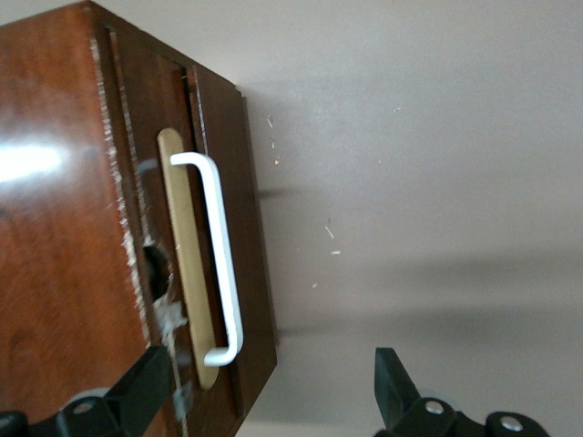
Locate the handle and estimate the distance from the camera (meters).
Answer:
[219,254], 0.262 meters

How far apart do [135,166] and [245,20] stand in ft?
0.83

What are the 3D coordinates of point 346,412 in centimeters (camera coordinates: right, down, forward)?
(6.3, 23.1, 42.5)

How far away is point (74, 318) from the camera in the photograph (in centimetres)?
23.9

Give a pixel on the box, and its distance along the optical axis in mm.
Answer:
(55, 273), 238 mm

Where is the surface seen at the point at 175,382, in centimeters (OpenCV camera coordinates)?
(-8.1, 11.0, 24.0)

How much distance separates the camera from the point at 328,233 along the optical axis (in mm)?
401

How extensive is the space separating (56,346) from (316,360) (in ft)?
0.90

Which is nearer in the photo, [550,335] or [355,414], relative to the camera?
[550,335]

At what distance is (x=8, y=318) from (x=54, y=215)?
0.09m

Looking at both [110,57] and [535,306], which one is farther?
[535,306]

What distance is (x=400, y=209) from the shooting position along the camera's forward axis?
1.237 ft

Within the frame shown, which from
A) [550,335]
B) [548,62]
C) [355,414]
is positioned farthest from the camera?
[355,414]

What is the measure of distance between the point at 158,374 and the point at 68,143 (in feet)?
0.53

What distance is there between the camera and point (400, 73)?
359 millimetres

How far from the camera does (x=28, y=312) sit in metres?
0.25

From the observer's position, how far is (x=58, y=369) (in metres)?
0.25

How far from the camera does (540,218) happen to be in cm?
34.4

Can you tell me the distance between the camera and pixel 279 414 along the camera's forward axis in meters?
0.45
